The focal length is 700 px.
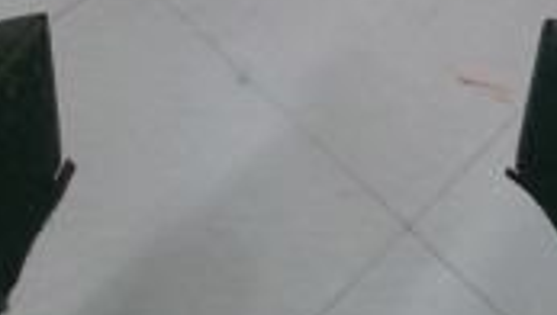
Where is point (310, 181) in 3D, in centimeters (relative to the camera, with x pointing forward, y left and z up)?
(15.0, -0.7, -0.5)

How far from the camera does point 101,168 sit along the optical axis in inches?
5.74

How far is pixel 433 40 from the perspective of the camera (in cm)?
17.0

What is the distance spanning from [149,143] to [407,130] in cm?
5.7

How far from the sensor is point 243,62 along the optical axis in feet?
0.529

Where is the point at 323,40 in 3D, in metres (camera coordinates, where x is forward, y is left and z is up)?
(0.167, -0.011, 0.028)

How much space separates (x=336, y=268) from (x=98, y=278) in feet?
0.155

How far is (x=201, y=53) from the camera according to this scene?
161mm

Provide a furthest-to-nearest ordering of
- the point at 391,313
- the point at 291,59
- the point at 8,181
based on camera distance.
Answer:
the point at 291,59, the point at 391,313, the point at 8,181

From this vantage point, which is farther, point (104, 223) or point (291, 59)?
point (291, 59)

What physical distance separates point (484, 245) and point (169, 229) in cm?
6.5

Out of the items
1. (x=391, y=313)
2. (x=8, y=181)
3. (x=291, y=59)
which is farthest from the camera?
(x=291, y=59)

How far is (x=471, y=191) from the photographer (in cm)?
15.3

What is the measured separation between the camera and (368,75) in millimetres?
164

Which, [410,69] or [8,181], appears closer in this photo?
[8,181]

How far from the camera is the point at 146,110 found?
0.501ft

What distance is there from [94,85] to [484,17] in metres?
0.096

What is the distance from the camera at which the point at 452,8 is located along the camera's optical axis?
0.175 meters

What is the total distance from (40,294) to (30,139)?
49 mm

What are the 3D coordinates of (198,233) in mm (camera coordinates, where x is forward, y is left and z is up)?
(142, 17, -15)

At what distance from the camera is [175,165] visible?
148 millimetres
